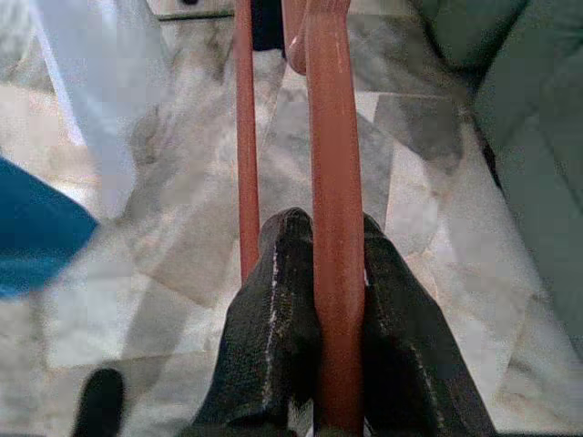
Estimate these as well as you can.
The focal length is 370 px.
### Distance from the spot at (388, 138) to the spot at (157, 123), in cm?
Approximately 55.7 cm

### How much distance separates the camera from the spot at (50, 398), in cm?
Approximately 62.6 cm

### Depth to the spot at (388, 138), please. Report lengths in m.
Approximately 0.907 m

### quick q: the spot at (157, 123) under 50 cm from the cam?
No

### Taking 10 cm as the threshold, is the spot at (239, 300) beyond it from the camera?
No

